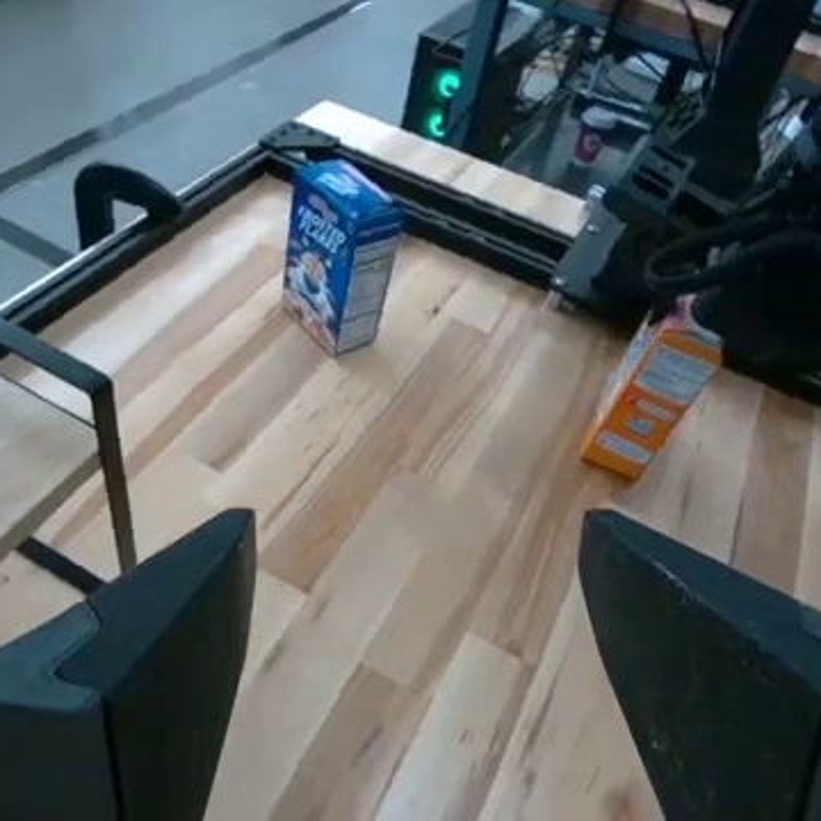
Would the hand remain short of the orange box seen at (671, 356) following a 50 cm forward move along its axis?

No.

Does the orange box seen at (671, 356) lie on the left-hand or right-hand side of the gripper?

The orange box seen at (671, 356)? right.

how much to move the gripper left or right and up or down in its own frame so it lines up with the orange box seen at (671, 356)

You'd move 17.7 cm to the right and 6.3 cm down.

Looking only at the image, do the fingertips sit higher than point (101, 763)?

Yes.

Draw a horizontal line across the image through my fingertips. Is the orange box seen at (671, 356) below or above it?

In the image, the orange box seen at (671, 356) is above the fingertips.

